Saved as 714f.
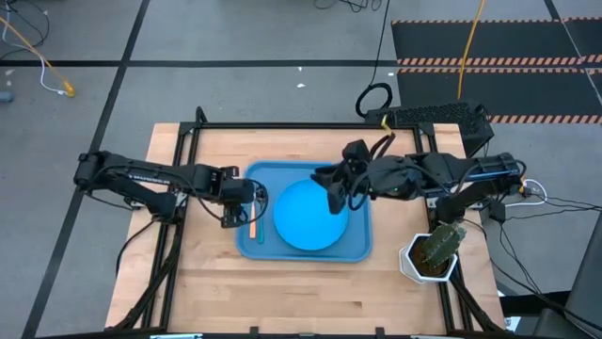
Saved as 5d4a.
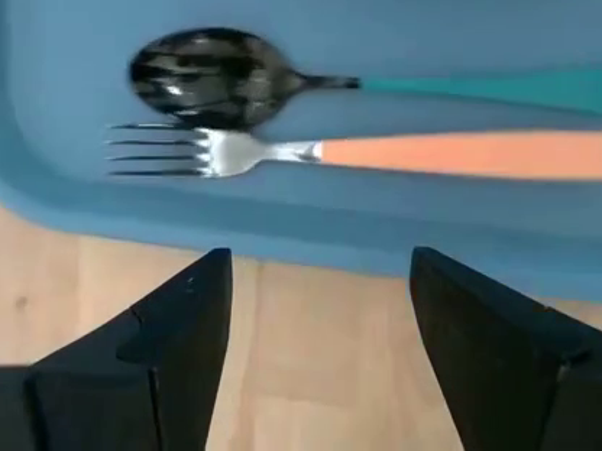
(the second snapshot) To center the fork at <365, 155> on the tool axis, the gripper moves 2.4 cm to the right and 0.5 cm up.
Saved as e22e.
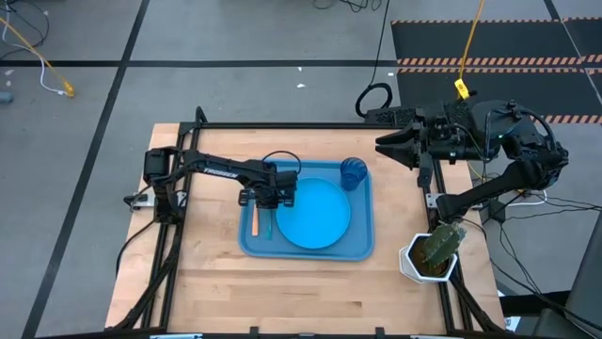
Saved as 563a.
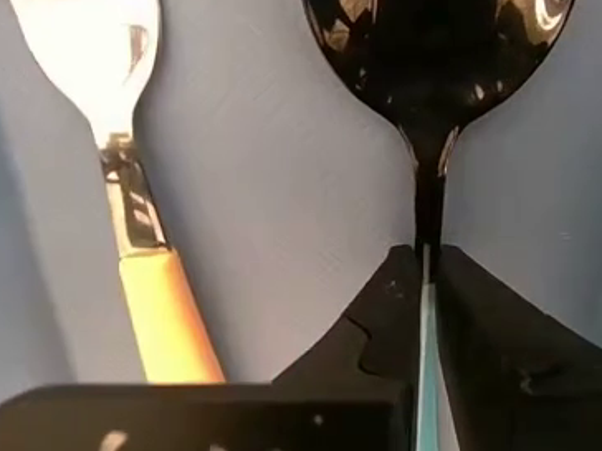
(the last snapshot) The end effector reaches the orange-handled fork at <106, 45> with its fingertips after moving 5.6 cm to the left, 4.6 cm up and 0.2 cm back.
